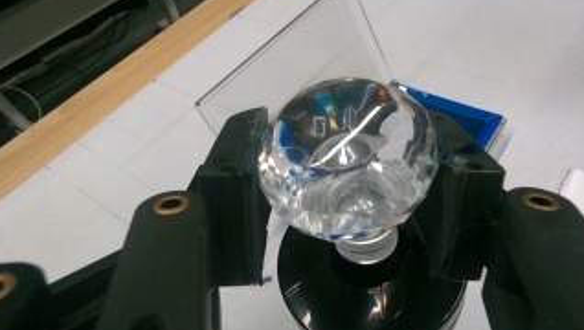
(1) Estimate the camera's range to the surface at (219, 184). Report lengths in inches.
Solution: Approx. 3.1 in
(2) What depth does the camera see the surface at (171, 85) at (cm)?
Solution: Approx. 38.3 cm
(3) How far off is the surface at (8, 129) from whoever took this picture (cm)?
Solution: Approx. 154.5 cm
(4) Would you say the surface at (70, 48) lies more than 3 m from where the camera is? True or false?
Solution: False
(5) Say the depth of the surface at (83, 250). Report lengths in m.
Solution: Approx. 0.277 m
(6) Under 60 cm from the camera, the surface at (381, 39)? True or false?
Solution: True
